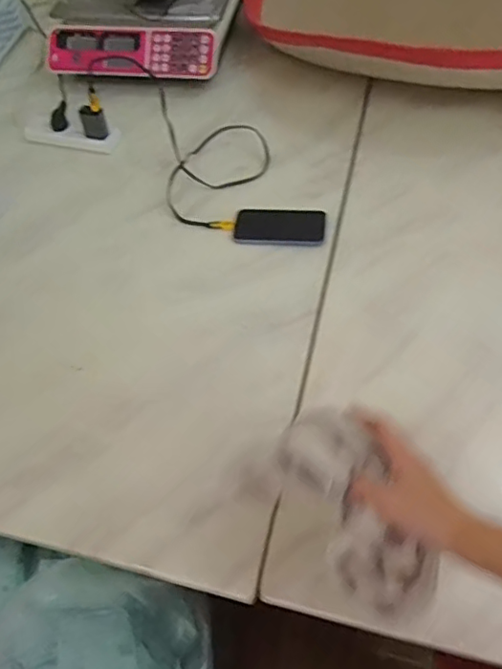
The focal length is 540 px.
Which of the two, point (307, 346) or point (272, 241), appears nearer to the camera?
point (307, 346)

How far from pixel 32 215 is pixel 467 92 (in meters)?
0.791

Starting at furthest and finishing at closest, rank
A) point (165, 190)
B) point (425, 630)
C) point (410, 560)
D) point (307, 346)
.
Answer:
point (165, 190) → point (307, 346) → point (425, 630) → point (410, 560)

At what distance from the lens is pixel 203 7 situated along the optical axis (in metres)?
1.021

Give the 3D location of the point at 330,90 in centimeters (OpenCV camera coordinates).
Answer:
(15.8, -48.5, 107.3)

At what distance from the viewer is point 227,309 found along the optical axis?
2.510ft

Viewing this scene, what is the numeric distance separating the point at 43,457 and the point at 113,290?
25.9 centimetres

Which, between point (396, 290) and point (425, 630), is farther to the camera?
point (396, 290)

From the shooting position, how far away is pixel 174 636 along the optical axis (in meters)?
0.645

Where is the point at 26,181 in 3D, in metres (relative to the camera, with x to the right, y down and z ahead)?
(-0.406, -0.278, 0.976)

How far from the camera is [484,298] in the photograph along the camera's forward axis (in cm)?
77.2

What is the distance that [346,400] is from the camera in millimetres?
651

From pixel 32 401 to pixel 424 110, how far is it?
0.825 m

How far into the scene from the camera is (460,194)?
869mm

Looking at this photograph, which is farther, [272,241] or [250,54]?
[250,54]

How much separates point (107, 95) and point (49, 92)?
0.116 m

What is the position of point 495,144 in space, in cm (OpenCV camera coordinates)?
(42.8, -33.2, 94.3)

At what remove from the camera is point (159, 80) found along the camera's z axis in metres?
1.035

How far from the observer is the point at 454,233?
0.834 m

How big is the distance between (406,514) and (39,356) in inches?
21.44

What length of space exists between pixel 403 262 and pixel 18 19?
104.1 cm

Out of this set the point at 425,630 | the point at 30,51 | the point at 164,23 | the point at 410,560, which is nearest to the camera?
the point at 410,560

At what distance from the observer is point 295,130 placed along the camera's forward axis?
1047 millimetres
